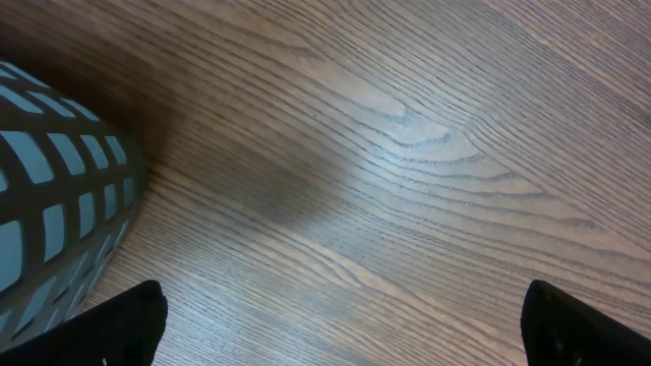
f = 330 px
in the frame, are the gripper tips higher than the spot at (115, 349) Yes.
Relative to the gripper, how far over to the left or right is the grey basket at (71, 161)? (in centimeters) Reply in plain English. Close to 10.6 cm to the left.
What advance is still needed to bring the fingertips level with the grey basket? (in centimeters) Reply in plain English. The grey basket is 5.6 cm ahead.
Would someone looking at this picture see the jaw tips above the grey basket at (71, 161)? No.
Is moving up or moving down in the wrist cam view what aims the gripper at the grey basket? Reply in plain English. It's up.
